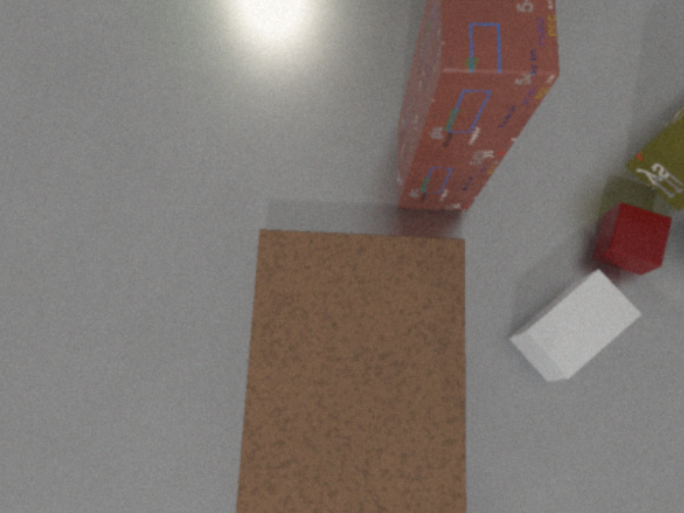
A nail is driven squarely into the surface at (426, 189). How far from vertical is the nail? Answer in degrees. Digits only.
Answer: 90
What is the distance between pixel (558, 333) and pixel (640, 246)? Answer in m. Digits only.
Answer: 0.070
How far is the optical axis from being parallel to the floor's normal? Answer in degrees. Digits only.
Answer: 15
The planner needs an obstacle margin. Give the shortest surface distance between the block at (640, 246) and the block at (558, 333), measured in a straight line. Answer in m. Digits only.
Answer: 0.016
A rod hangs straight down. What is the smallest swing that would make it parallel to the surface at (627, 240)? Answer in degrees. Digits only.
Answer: 90
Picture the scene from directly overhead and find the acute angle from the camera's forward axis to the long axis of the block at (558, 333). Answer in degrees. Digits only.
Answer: 47
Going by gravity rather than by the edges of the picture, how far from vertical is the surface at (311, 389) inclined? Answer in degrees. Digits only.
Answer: 90
